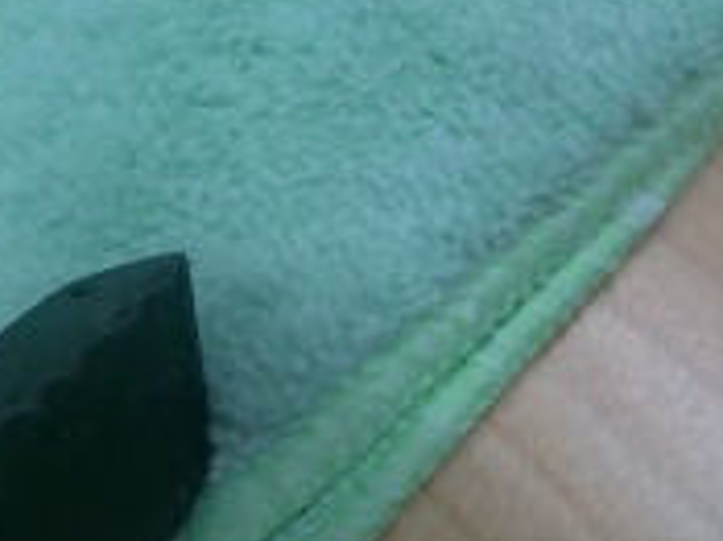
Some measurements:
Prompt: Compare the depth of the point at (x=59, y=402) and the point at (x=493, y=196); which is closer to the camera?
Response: point at (x=59, y=402)

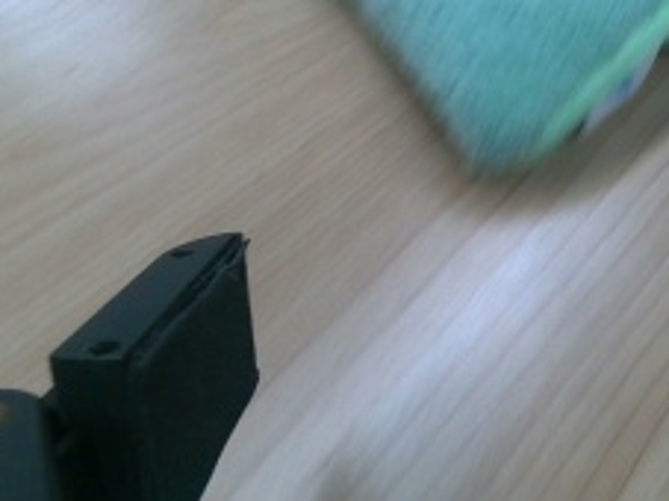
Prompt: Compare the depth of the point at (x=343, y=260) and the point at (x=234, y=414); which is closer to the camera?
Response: point at (x=234, y=414)

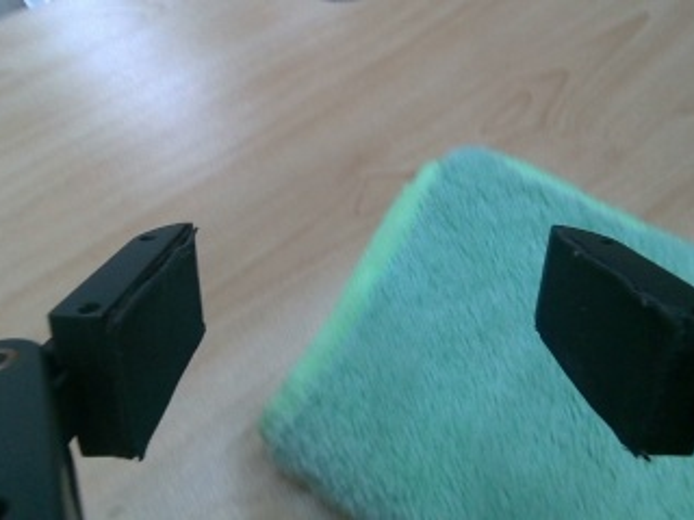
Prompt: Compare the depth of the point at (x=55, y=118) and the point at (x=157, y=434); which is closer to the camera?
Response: point at (x=157, y=434)

